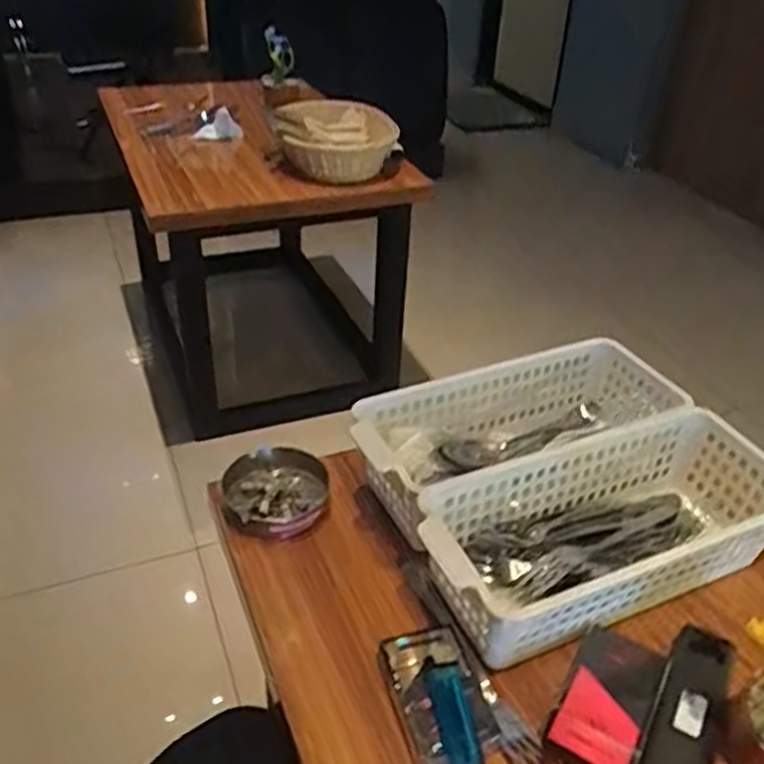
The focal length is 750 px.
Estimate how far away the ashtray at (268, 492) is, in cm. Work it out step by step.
Edge pixels: (220, 491), (329, 491)
Actual size: about 9.6 cm
Size in pixels = 329 - 220 = 109 px
Depth = focal length * actual size / size in pixels = 750 * 9.6 / 109 = 66.1 cm
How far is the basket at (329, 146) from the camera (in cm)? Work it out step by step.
Edge pixels: (275, 131), (400, 132)
Actual size: about 21.7 cm
Size in pixels = sqrt((400 - 275)^2 + (132 - 131)^2) = 125 px
Depth = focal length * actual size / size in pixels = 750 * 21.7 / 125 = 130.2 cm
